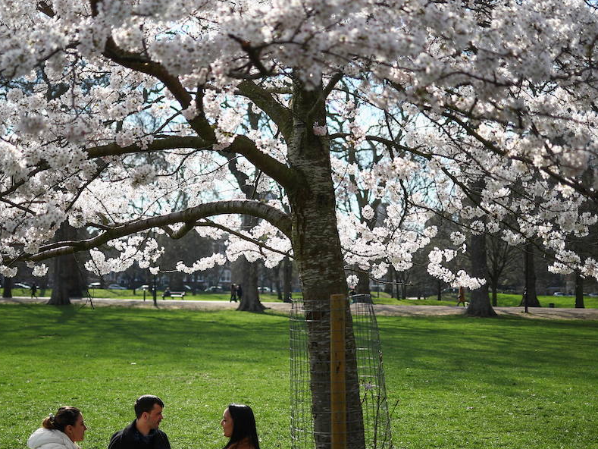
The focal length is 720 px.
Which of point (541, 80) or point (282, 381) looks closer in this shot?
point (541, 80)

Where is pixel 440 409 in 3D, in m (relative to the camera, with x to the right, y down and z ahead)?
(2.19, 2.88, 11.19)

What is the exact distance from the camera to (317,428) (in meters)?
5.16

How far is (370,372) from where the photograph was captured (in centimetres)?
607

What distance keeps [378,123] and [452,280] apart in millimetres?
2402

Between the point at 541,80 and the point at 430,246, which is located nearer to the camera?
the point at 541,80

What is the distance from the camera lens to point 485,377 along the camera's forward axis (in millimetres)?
14628

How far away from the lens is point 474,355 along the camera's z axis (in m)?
18.3

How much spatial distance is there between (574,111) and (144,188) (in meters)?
4.14

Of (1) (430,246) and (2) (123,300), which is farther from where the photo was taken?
(1) (430,246)

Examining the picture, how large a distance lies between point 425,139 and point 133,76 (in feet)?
9.02

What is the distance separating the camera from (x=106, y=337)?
2106 cm

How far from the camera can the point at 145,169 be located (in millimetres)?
6108

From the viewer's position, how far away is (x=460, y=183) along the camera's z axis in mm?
6306

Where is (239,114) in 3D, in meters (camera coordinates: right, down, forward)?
(-0.56, -1.02, 6.73)

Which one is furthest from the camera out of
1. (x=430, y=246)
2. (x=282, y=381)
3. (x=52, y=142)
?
(x=430, y=246)

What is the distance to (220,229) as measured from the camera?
23.5ft

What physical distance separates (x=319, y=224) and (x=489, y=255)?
38941 millimetres

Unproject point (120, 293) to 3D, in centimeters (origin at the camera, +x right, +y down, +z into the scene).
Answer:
(-1469, 566, 5880)

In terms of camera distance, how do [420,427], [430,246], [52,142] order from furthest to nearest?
[430,246] → [420,427] → [52,142]

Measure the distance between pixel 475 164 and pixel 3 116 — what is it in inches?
150

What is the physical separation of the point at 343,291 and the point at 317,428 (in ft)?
3.30

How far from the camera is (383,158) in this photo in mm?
8328
